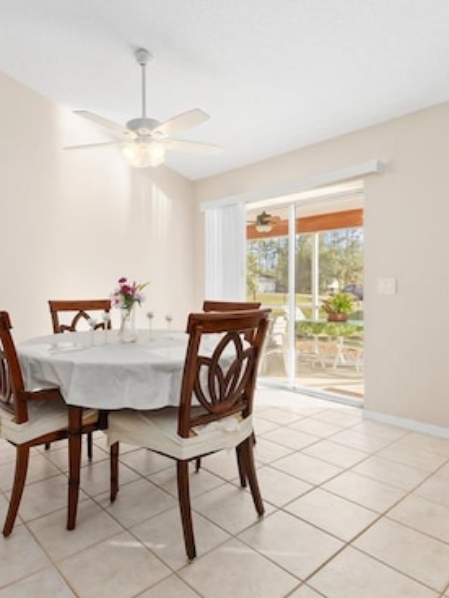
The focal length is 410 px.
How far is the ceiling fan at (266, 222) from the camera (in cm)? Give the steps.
Endpoints: (253, 222), (283, 222)
Real size ≈ 34.5 cm
Apparent size = 283 - 253 = 30 px
Distance = focal length * real size / apparent size = 410 * 34.5 / 30 = 471.5 cm
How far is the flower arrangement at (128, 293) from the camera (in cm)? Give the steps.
Endpoints: (113, 291), (145, 299)
Real size ≈ 19.3 cm
Apparent size = sqrt((145 - 113)^2 + (299 - 291)^2) = 33 px
Distance = focal length * real size / apparent size = 410 * 19.3 / 33 = 239.8 cm
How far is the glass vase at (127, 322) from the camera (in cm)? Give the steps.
Endpoints: (128, 308), (127, 342)
Real size ≈ 20.6 cm
Apparent size = sqrt((128 - 127)^2 + (342 - 308)^2) = 34 px
Distance = focal length * real size / apparent size = 410 * 20.6 / 34 = 248.4 cm
